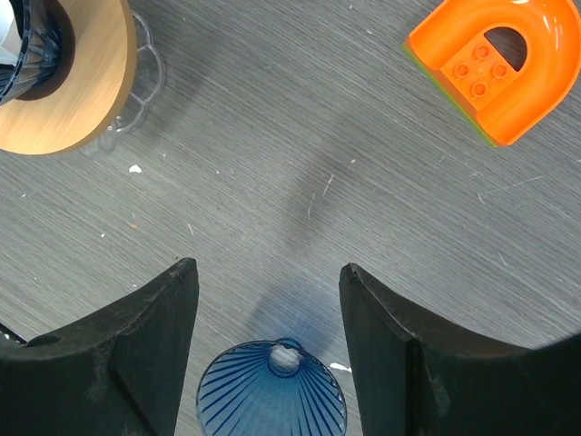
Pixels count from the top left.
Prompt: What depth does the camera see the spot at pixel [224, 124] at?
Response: Approximately 299mm

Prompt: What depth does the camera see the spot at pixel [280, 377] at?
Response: Approximately 251mm

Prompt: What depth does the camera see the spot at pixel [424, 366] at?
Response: Approximately 67mm

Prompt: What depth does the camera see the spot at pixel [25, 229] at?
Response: Approximately 327mm

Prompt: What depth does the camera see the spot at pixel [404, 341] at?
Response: Approximately 77mm

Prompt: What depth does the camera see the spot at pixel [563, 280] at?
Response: Approximately 291mm

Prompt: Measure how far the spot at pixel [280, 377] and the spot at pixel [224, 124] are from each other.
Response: Approximately 185mm

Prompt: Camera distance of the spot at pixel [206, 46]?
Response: Approximately 293mm

